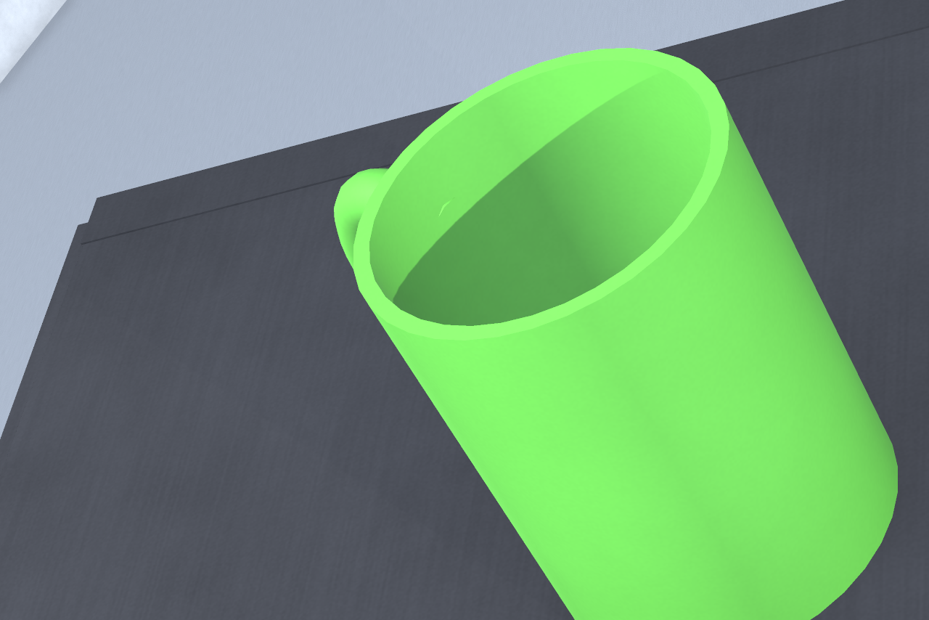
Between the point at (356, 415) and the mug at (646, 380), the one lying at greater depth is the point at (356, 415).
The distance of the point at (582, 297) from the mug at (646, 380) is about 1.9 centimetres.
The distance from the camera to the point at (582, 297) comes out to 37.9 centimetres.
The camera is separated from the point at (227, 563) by 50.5 centimetres.
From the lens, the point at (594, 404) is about 39.0 centimetres away.
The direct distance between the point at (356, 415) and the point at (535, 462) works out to 12.2 centimetres.
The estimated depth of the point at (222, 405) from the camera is 54.2 centimetres.
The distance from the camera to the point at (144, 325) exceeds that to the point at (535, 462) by 17.3 centimetres.
